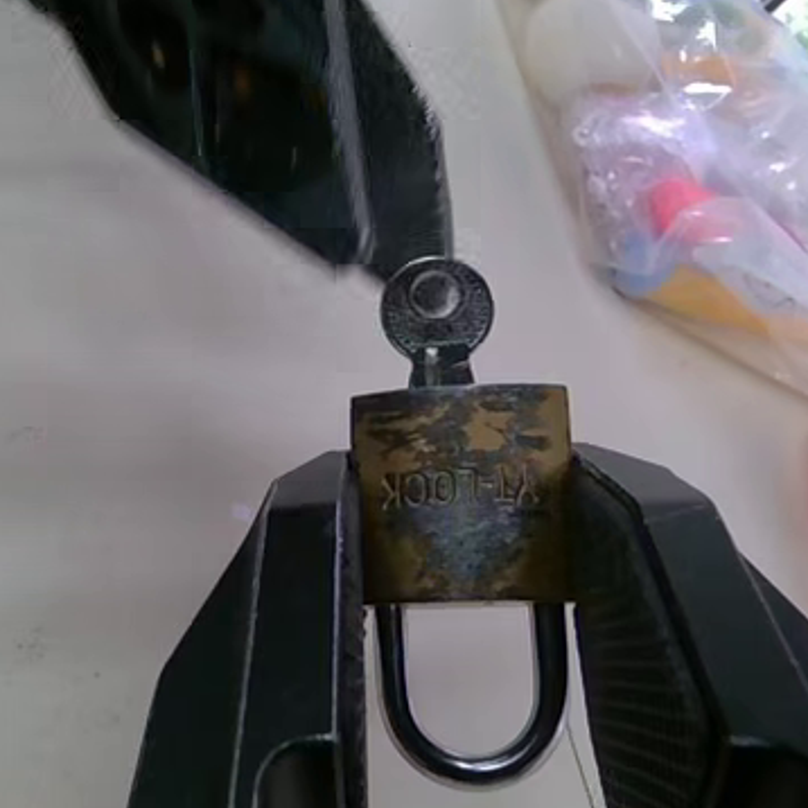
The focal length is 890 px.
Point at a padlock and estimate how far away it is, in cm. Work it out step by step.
Location: (463, 466)
Edges: (460, 387), (463, 601)
Size in the image = √((463 - 460)² + (601 - 387)²) = 214 px
Physical size ≈ 2.3 cm
Distance from the camera = focal length · physical size / size in the image = 890 · 2.3 / 214 = 9.6 cm
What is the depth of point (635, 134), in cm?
44.0
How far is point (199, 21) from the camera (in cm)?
10.1
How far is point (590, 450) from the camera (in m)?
0.10
